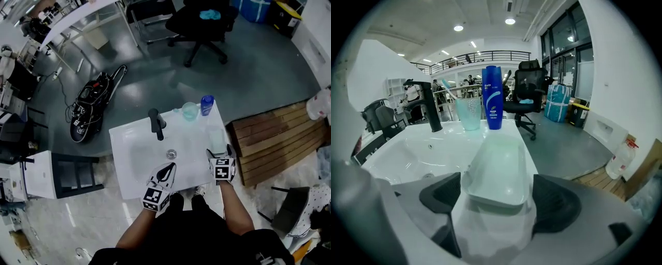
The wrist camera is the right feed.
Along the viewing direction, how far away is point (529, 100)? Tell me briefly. Point (529, 100) lies at roughly 97.5 cm from the camera.
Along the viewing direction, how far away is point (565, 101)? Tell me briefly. Point (565, 101) lies at roughly 135.6 cm from the camera.
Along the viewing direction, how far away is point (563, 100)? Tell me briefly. Point (563, 100) lies at roughly 135.1 cm from the camera.
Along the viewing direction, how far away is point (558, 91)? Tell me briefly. Point (558, 91) lies at roughly 133.3 cm from the camera.
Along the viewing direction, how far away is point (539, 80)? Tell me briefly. Point (539, 80) lies at roughly 89.6 cm from the camera.
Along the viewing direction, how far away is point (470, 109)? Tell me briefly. Point (470, 109) lies at roughly 20.7 cm from the camera.
